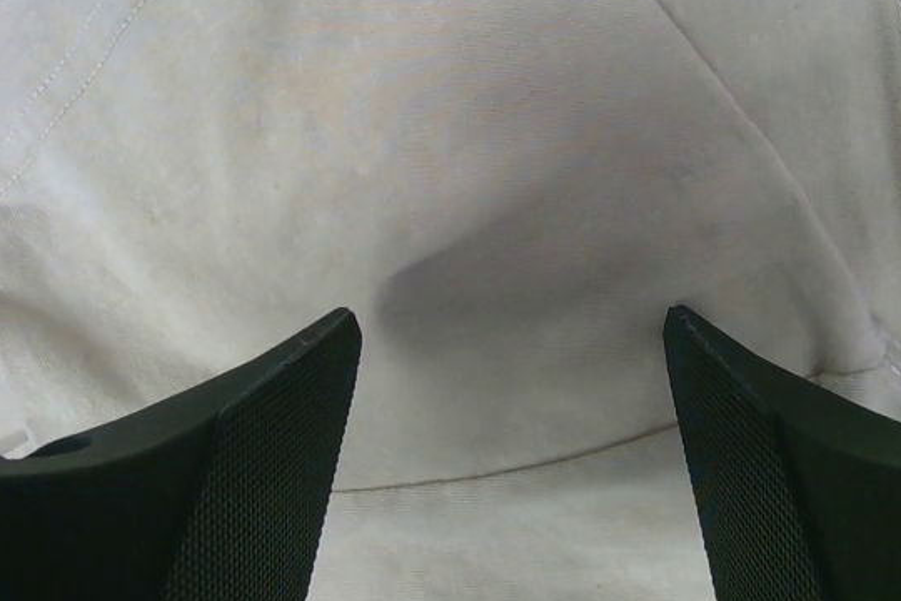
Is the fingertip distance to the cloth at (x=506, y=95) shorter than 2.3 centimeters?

No

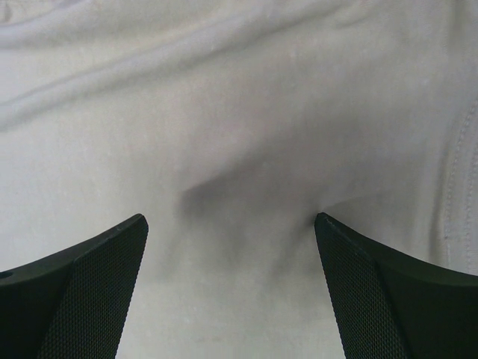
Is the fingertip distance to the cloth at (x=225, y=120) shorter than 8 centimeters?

Yes

